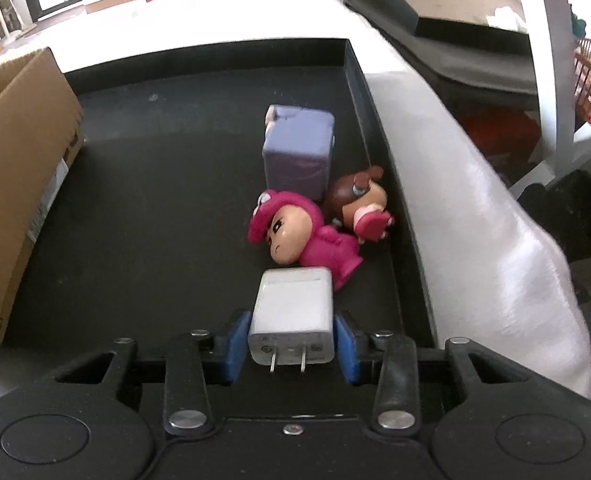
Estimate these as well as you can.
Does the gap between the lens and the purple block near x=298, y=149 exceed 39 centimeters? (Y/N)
N
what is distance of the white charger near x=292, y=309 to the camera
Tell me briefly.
Depth: 13.0 centimeters.
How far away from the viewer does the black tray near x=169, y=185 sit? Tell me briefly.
Close to 22.7 centimeters.
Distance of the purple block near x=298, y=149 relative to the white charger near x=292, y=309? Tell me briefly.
roughly 9.5 centimeters
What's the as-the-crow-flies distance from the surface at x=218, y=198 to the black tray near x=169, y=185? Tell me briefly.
I'd say 3.8 centimeters.
